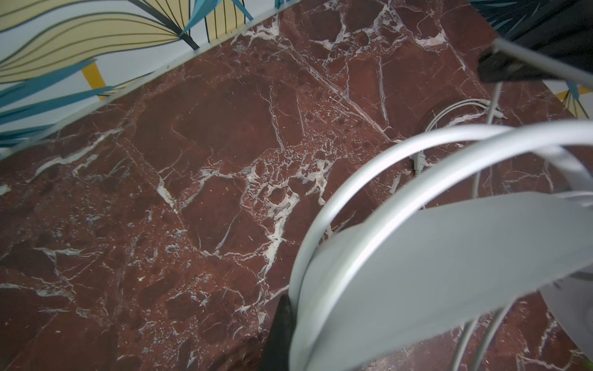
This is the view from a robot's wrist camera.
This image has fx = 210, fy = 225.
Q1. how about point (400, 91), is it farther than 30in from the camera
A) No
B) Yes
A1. A

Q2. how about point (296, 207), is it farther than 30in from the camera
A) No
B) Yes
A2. A

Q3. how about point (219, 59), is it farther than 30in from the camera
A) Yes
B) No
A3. B

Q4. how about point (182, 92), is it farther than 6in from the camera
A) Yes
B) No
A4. A

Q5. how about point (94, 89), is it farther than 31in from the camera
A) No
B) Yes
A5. A

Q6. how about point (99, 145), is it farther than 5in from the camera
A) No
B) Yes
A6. B

